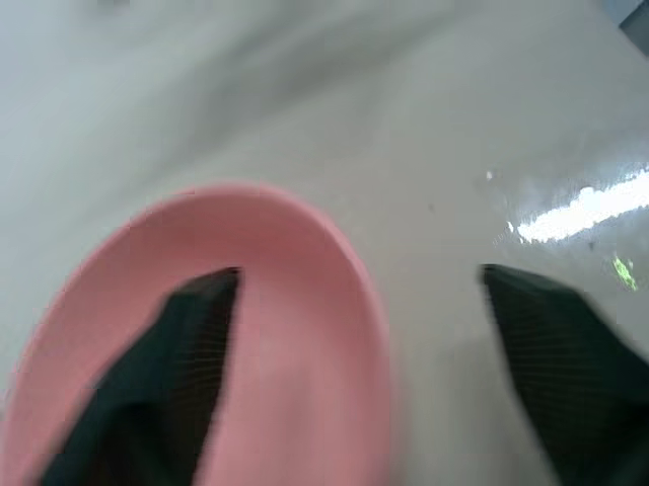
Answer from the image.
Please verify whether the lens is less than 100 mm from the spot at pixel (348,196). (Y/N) N
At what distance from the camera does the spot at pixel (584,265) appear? 126 mm
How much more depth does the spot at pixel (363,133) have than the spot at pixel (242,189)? 54 mm
